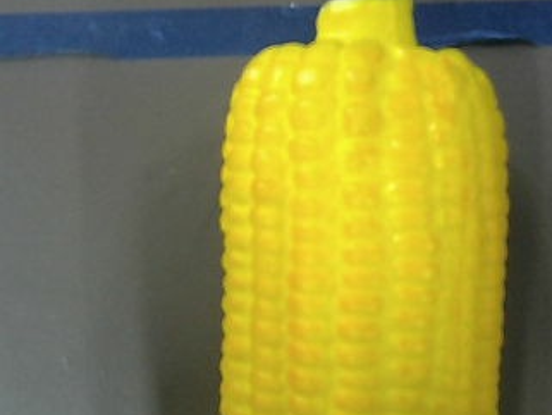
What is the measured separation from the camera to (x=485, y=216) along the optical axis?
0.13m

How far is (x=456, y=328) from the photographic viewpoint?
0.13 m

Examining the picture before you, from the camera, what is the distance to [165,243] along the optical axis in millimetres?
168

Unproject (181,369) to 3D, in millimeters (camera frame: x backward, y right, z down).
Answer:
(-168, -20, 34)

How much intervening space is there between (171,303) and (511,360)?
2.96 inches

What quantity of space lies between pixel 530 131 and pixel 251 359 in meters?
0.08

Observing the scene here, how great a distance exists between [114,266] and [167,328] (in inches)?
0.68

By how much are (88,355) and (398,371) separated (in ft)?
0.23

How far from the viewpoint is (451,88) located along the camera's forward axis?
5.19 inches

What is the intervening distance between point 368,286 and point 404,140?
24 millimetres

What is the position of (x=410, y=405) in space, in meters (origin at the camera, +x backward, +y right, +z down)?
(-0.128, 0.022, 0.032)

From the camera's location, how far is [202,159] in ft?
0.55

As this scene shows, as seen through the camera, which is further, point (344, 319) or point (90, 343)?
point (90, 343)

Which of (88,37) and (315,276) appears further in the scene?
(88,37)

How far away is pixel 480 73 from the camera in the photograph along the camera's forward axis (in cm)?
14.0

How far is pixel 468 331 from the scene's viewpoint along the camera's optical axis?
0.433 feet

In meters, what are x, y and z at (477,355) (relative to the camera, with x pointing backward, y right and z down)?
(-0.134, 0.034, 0.025)

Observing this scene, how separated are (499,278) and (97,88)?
8.9cm

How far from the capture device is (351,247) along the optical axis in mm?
126

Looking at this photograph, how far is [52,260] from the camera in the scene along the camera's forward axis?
6.53 inches

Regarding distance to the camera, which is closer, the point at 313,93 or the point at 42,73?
the point at 313,93
